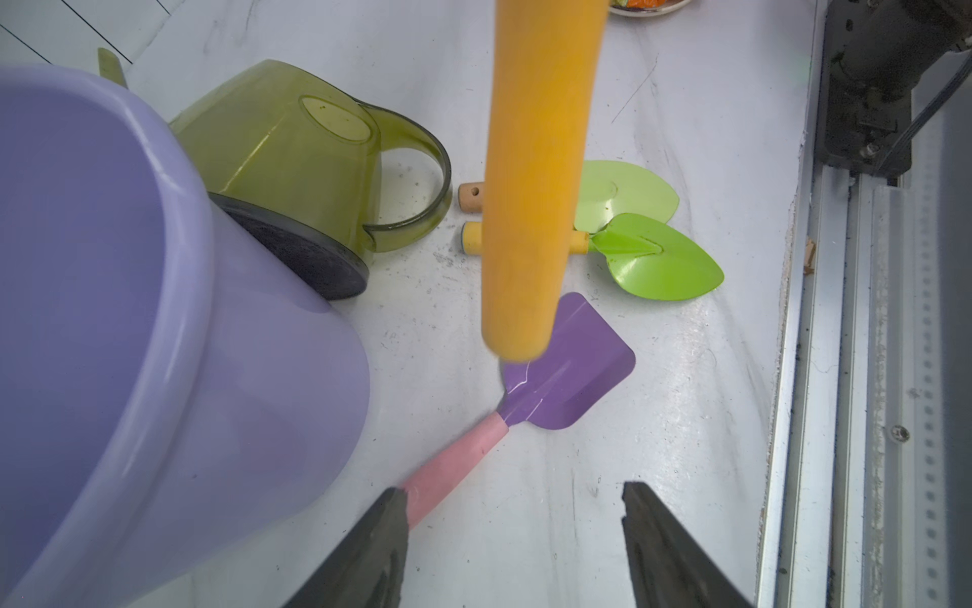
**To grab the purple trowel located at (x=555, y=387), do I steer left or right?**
Right.

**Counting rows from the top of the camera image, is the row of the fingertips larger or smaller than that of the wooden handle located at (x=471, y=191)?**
Larger.

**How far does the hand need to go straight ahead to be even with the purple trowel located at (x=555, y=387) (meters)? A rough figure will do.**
About 0.13 meters.

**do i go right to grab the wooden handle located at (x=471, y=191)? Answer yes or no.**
No.

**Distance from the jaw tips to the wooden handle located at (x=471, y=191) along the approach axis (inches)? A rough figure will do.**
About 9 inches.

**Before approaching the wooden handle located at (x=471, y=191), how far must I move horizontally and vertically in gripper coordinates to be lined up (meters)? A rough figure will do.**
Left: 0.02 meters / up: 0.04 meters.

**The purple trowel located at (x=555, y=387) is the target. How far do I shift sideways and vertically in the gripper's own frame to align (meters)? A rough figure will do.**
Right: 0.04 meters / down: 0.07 meters.

